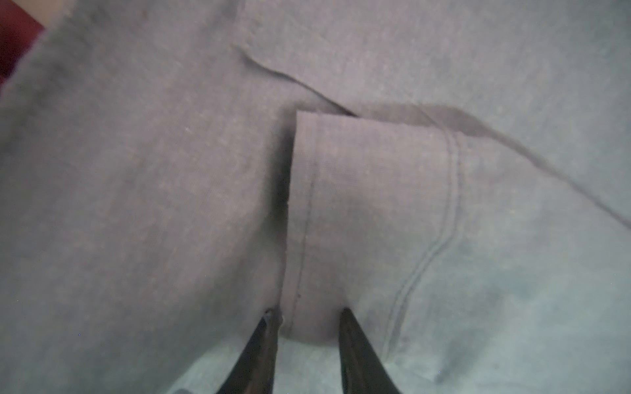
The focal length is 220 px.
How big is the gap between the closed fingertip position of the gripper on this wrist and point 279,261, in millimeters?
28

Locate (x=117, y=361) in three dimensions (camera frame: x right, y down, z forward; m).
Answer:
(-0.073, 0.059, 0.085)

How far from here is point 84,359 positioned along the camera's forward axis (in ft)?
0.267

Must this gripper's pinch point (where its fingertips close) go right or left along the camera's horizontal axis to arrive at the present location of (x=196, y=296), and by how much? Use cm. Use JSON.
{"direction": "left", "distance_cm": 4.2}

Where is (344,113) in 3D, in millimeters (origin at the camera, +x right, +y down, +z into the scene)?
(14, -30, 85)

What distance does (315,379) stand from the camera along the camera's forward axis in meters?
0.102

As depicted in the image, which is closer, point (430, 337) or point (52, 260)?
point (52, 260)

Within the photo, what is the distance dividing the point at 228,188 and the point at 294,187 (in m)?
0.025

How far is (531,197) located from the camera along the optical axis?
86mm

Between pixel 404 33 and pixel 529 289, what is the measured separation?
0.109 m

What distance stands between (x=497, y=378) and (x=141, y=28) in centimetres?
19.5

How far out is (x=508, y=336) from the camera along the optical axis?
9.6 cm

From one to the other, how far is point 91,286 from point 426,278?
0.127 meters

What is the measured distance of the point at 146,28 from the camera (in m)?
0.072

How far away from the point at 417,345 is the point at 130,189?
0.428 feet

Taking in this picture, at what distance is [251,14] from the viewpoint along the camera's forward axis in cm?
7.5

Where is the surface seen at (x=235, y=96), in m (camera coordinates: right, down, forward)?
(-0.026, -0.034, 0.079)

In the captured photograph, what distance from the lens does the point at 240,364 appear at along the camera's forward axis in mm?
65

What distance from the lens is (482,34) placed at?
84 millimetres

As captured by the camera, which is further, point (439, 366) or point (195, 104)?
point (439, 366)

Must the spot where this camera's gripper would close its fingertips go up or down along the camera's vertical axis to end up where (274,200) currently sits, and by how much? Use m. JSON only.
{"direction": "up", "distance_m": 0.050}

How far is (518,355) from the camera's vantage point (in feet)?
0.326

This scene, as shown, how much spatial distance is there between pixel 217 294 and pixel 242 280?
0.41 inches

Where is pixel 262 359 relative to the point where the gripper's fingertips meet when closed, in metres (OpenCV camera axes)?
(-0.013, -0.004, -0.026)

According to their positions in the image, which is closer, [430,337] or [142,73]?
[142,73]
